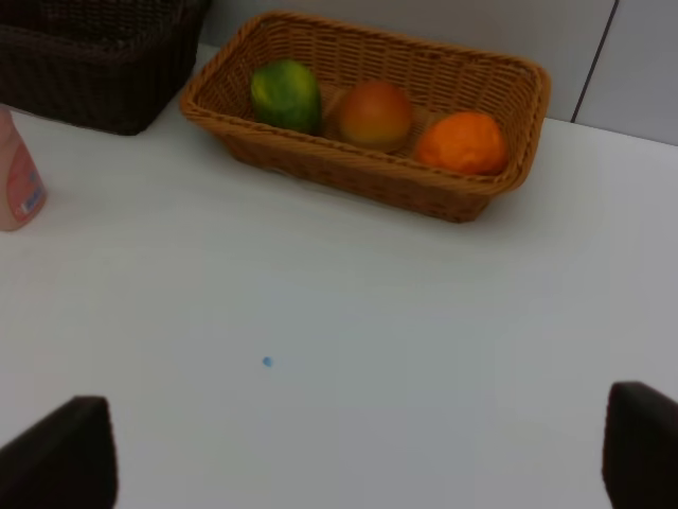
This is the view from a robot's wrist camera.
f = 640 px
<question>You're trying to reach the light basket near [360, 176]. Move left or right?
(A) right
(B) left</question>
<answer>(A) right</answer>
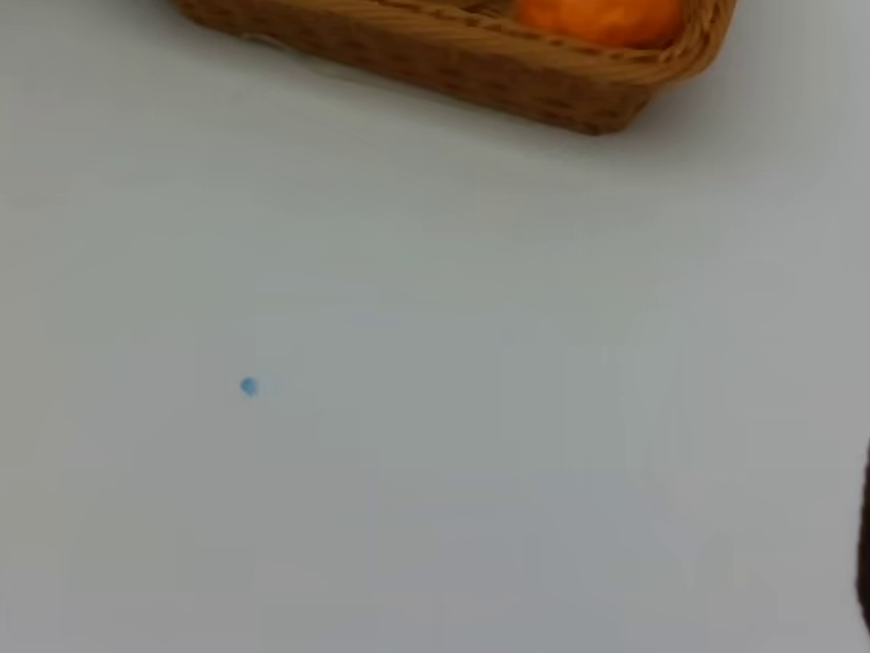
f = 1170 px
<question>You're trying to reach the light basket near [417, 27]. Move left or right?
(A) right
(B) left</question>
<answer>(A) right</answer>
